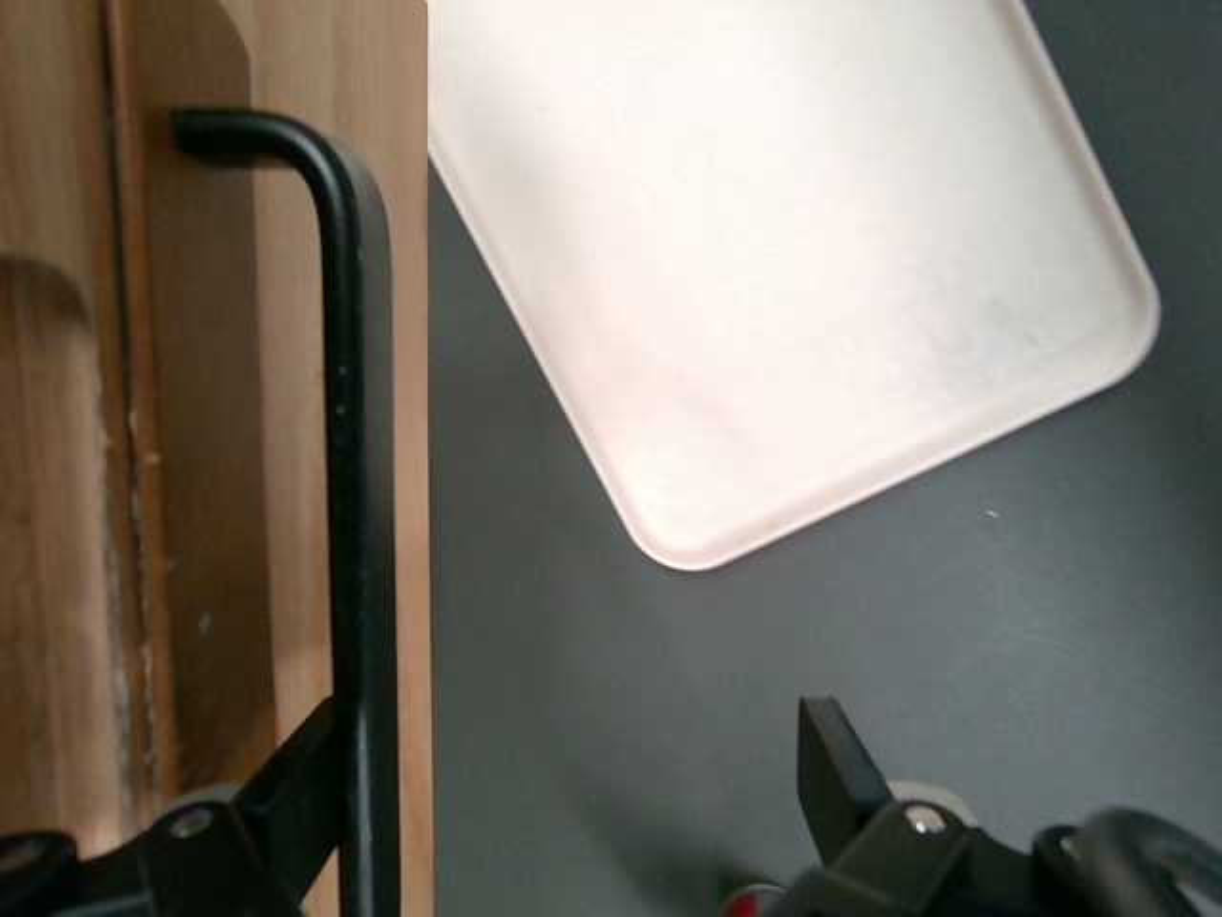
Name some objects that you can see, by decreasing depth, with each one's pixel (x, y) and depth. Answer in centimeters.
1. white plastic tray: [774, 266]; 36.9 cm
2. wooden cabinet: [165, 610]; 12.4 cm

